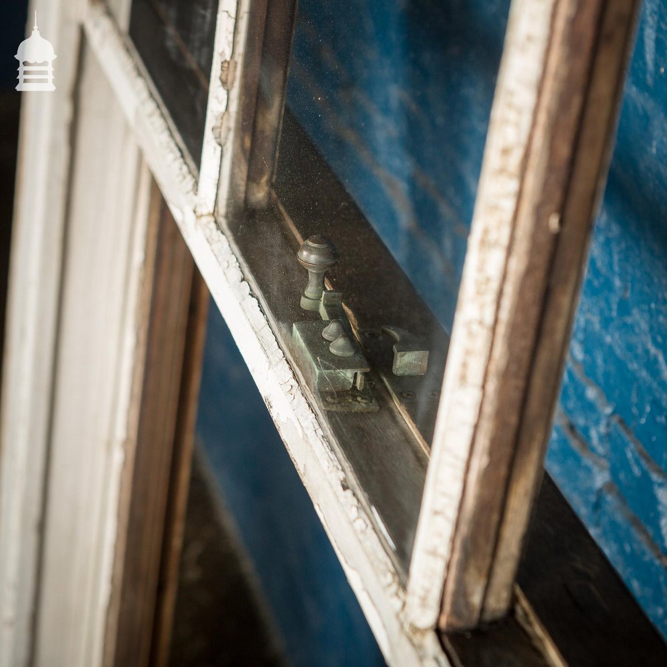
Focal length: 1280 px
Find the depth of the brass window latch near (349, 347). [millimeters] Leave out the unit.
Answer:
460
